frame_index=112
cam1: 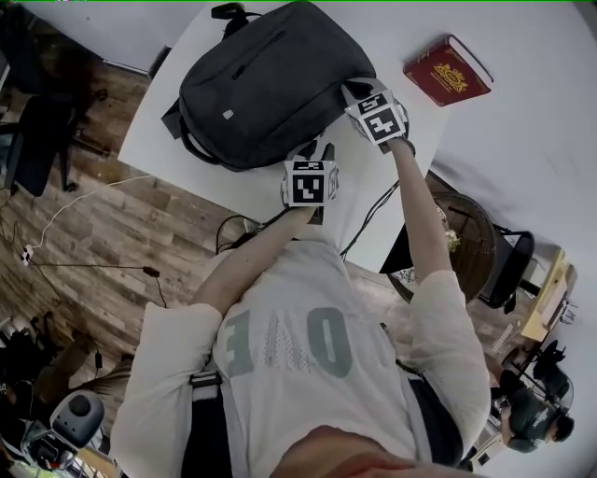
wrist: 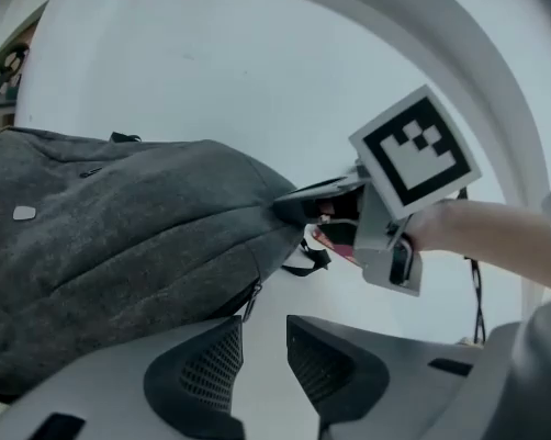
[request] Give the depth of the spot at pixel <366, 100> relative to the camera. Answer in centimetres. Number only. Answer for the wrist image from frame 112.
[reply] 33.9
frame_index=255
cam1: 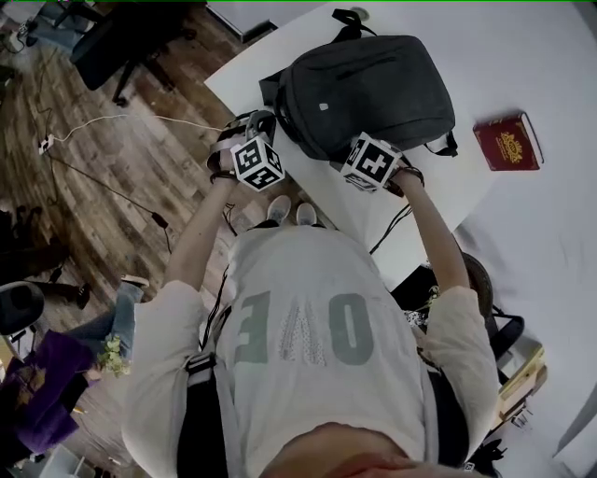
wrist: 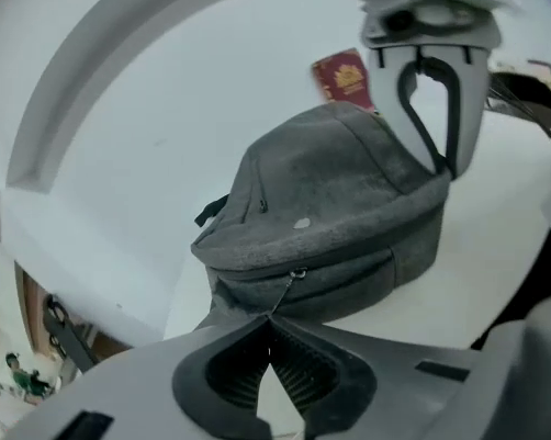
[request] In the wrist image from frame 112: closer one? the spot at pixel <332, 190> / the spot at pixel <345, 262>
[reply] spot at pixel <332, 190>
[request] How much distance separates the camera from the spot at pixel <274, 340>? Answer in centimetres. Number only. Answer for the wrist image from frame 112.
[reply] 19.1
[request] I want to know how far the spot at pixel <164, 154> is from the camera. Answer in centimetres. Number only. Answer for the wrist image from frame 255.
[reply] 46.7
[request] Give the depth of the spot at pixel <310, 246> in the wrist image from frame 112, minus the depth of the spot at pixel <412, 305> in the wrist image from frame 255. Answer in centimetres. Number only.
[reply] 31.6
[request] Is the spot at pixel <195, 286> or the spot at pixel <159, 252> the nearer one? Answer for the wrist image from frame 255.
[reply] spot at pixel <195, 286>
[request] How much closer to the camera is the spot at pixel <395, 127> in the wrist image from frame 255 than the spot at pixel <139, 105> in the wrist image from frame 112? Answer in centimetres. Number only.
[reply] 24.7
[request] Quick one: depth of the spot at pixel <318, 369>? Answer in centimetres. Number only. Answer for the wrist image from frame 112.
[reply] 6.4
